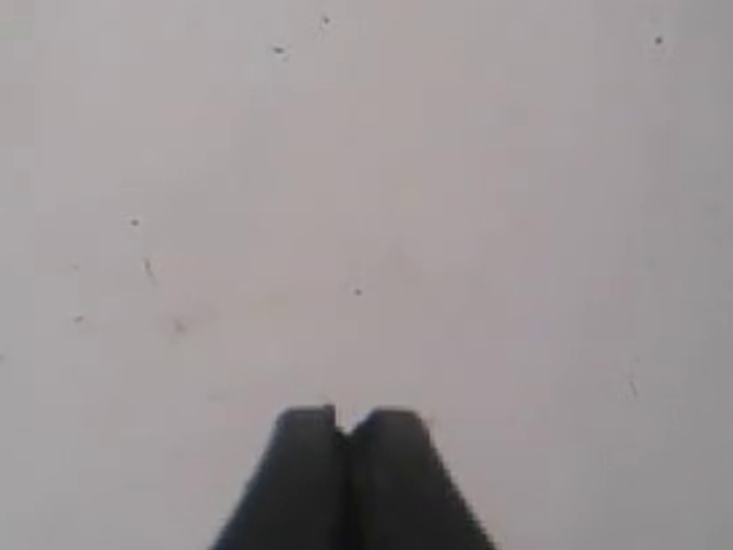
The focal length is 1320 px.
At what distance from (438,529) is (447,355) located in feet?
0.582

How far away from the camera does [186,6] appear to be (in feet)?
1.107

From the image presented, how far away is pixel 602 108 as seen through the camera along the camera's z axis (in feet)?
1.033

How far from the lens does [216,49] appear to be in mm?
328

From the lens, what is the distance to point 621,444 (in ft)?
0.854

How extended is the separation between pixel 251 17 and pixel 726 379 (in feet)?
0.487

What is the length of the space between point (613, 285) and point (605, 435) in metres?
0.037

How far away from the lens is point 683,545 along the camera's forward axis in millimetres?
248

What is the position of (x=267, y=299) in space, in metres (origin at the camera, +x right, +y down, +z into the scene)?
(-0.021, 0.005, 0.280)

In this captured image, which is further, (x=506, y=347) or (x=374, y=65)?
(x=374, y=65)

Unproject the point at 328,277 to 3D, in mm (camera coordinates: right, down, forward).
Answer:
(-8, 1, 284)

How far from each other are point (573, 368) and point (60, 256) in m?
0.112

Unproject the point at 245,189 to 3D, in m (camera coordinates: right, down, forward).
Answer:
(-0.028, -0.020, 0.299)

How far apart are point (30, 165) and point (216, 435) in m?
0.086

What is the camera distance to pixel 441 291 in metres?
0.282

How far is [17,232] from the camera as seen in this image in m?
0.291

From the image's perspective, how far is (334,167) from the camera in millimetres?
303

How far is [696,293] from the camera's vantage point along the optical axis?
11.09 inches
